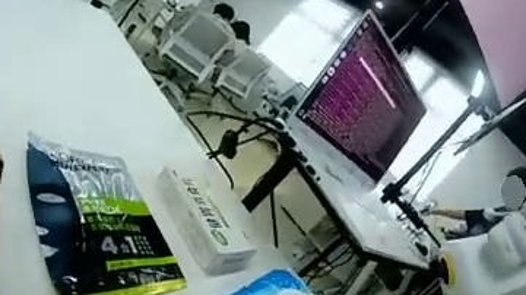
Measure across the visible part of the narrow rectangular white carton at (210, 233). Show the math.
Actual span ≈ 13.0 cm
Opposite edges: (163, 168), (236, 269)
Apparent span = √((236 - 163)² + (269 - 168)²) = 125 px
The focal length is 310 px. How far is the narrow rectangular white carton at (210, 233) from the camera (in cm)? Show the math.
Depth = focal length · actual span / apparent span = 310 · 13.0 / 125 = 32.2 cm
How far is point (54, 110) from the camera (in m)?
0.278
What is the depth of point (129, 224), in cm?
24.5
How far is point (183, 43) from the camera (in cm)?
254.2
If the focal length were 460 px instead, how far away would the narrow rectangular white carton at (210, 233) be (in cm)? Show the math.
Depth = focal length · actual span / apparent span = 460 · 13.0 / 125 = 47.8 cm
